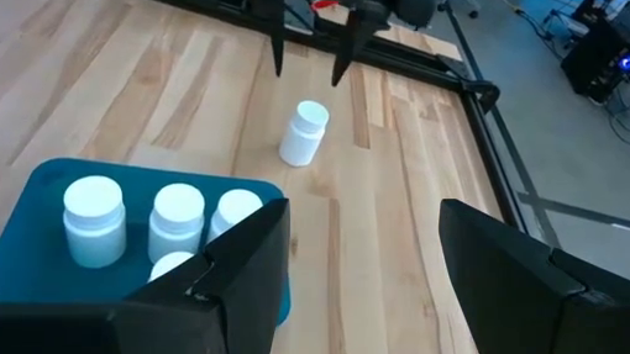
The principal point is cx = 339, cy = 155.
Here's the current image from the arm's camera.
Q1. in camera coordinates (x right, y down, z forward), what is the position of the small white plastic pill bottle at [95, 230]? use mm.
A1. -171, 56, 284

